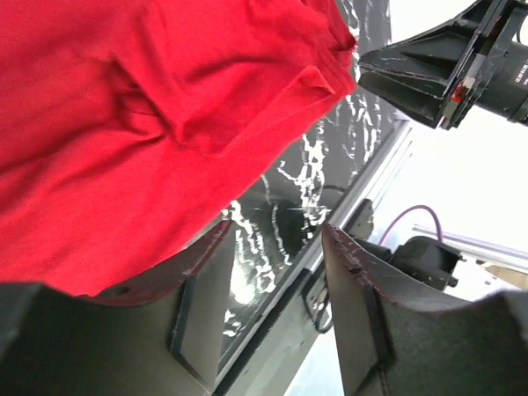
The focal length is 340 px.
the red cloth located at column 155, row 90 L-R distance from jaws	left by 73 mm
tool tip to the red cloth located at column 155, row 90 along axis	90 mm
